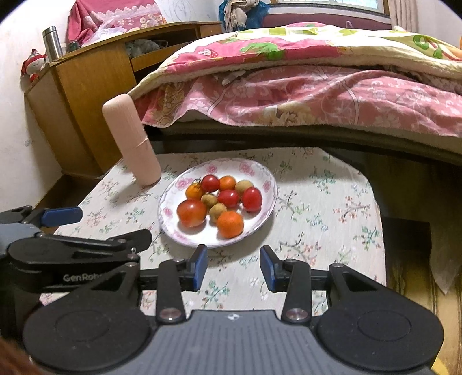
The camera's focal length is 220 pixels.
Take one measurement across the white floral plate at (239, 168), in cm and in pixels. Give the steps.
Physical span ≈ 17.8 cm
Edges: (159, 220), (277, 186)
Apparent span = √((277 − 159)² + (220 − 186)²) = 123 px
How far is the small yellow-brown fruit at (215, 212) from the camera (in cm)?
31.3
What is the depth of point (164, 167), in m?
0.46
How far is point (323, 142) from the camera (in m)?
0.33
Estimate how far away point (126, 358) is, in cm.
3.6
